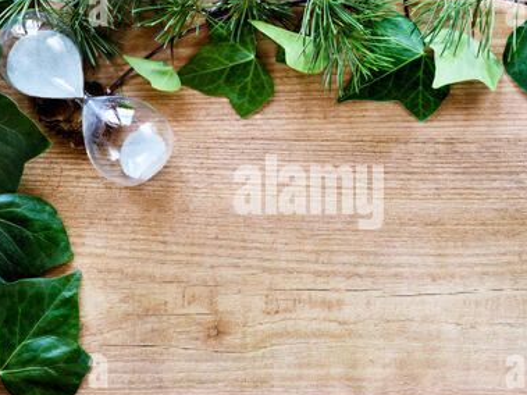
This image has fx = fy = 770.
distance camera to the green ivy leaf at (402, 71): 17.5 inches
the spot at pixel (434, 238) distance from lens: 18.0 inches
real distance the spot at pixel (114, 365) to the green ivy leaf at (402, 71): 9.5 inches
